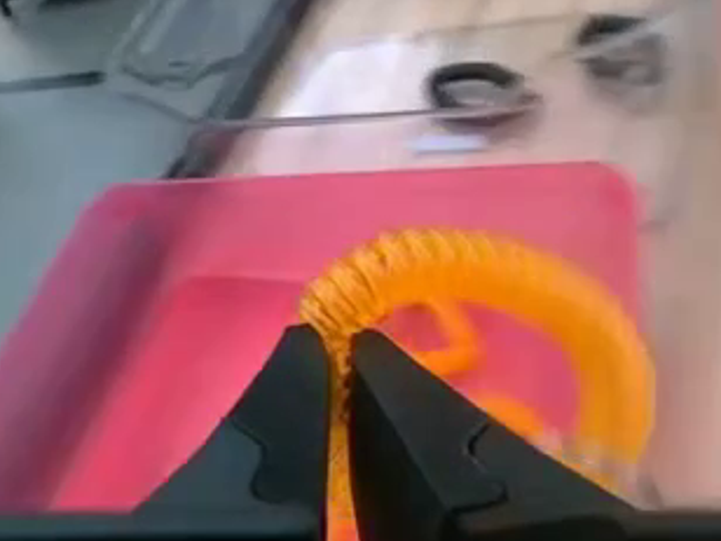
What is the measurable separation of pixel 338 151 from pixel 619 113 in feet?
0.468

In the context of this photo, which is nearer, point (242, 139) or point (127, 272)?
point (127, 272)

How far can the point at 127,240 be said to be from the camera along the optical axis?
0.375 m

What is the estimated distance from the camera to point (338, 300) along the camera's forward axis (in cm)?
10.7

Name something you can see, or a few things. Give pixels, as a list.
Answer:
- orange keychain [497, 298]

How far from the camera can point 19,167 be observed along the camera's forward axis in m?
2.341

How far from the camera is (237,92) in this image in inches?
18.75

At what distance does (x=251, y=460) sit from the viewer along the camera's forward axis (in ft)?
0.220

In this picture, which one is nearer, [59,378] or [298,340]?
[298,340]

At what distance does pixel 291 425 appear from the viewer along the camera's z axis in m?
0.074

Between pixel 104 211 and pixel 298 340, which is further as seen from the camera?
pixel 104 211

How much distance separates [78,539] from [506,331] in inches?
11.07

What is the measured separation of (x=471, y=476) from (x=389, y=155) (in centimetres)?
34.0

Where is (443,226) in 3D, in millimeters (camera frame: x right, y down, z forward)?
(32, -18, 310)

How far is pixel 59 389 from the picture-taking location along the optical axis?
0.343 metres

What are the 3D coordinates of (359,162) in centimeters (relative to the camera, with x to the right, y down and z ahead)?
(-0.2, -5.7, 40.4)

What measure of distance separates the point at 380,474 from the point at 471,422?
0.012 metres

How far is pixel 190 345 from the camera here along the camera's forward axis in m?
0.367
